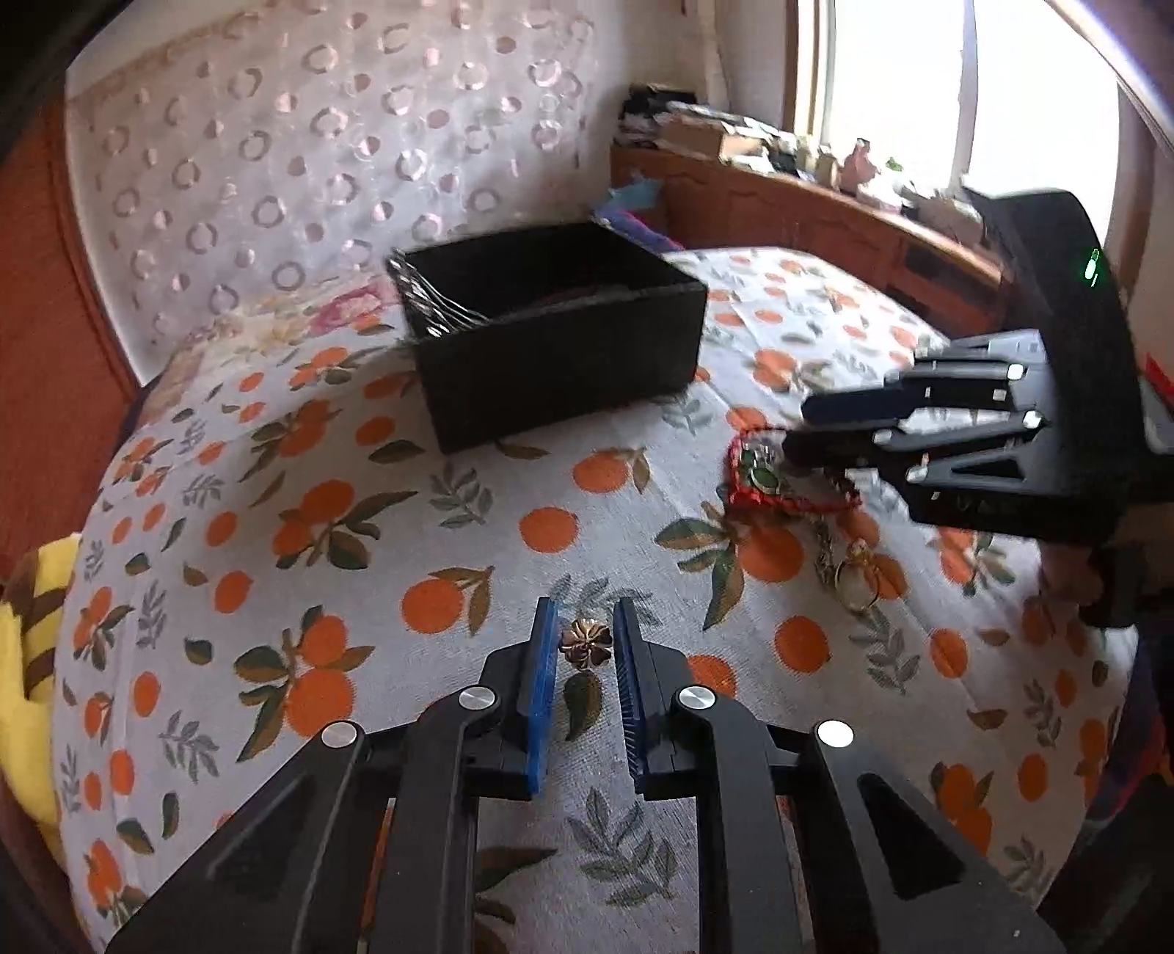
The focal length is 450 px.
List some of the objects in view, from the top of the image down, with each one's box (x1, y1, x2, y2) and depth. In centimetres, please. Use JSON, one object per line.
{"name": "cardboard box", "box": [660, 114, 765, 160], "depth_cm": 127.9}
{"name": "pink figurine", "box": [839, 139, 878, 194], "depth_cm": 99.9}
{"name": "wooden cabinet", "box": [612, 148, 1009, 337], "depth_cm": 144.9}
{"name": "black box", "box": [404, 222, 707, 454], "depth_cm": 16.5}
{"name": "gold ring", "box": [834, 541, 880, 615], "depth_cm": 15.2}

